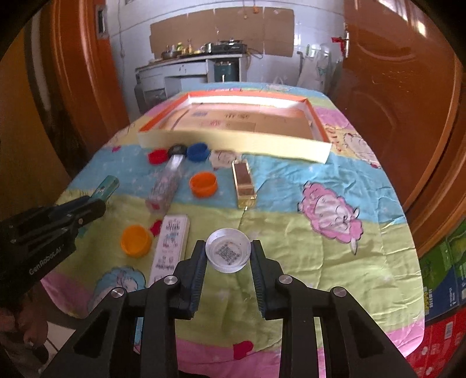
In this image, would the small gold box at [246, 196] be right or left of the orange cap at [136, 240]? right
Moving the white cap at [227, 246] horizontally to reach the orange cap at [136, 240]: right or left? left
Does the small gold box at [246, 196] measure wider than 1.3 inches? nope
